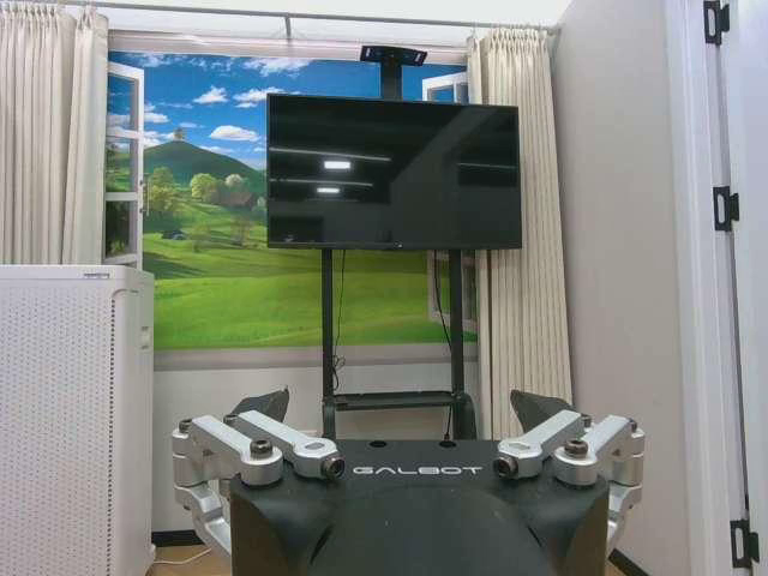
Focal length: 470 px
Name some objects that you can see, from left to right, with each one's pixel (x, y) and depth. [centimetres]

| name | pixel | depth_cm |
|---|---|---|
| cream curtain | [53, 64] | 173.2 |
| white perforated cabinet | [76, 342] | 134.1 |
| white door | [124, 178] | 188.1 |
| landscape wall mural | [219, 285] | 190.2 |
| black television | [342, 173] | 170.8 |
| black TV stand | [463, 418] | 185.6 |
| cream curtain | [523, 345] | 187.7 |
| black door hinge | [725, 204] | 130.5 |

